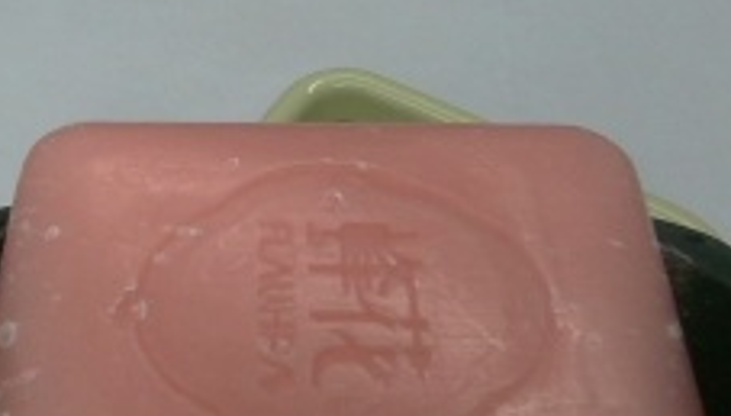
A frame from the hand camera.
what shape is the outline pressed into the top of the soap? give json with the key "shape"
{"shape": "oval"}
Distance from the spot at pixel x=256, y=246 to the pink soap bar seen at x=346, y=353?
approx 1.5 centimetres
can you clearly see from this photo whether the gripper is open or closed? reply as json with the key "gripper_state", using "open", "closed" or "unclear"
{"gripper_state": "unclear"}
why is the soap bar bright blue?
it's pink, not blue
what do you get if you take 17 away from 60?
43
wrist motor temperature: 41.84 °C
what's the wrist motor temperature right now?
the wrist motor is at 41.84 °c.
